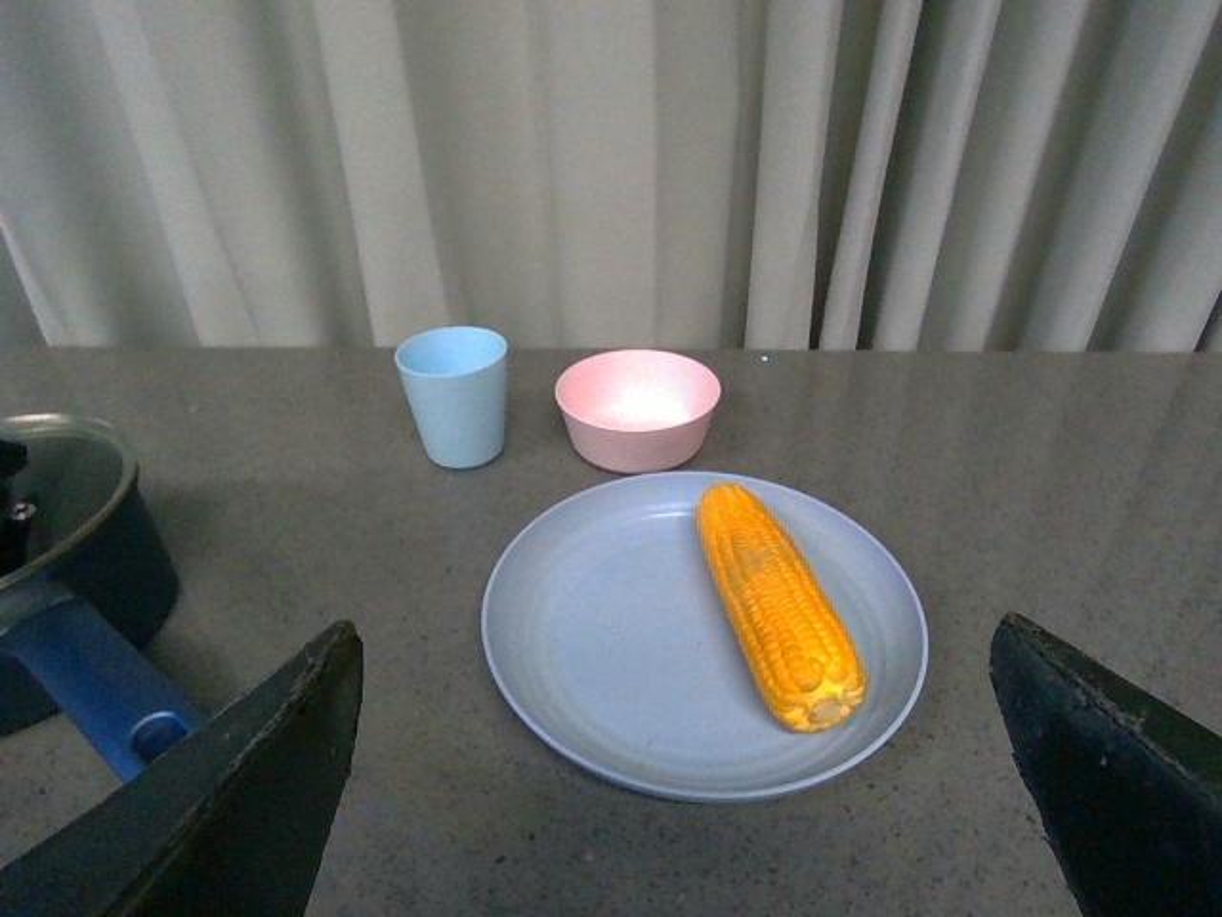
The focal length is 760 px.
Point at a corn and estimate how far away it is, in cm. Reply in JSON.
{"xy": [799, 650], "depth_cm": 33.9}
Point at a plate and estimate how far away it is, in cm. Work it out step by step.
Position in the image: (613, 654)
Opposite edges: (482, 637), (927, 637)
Apparent size = 927 − 482 = 445 px
True size ≈ 22.1 cm
Distance from the camera = focal length × true size ÷ apparent size = 760 × 22.1 ÷ 445 = 37.7 cm
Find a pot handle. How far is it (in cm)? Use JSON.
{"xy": [111, 692], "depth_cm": 27.6}
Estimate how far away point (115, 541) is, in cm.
38.2
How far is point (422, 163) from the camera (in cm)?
63.1
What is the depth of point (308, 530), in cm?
49.5
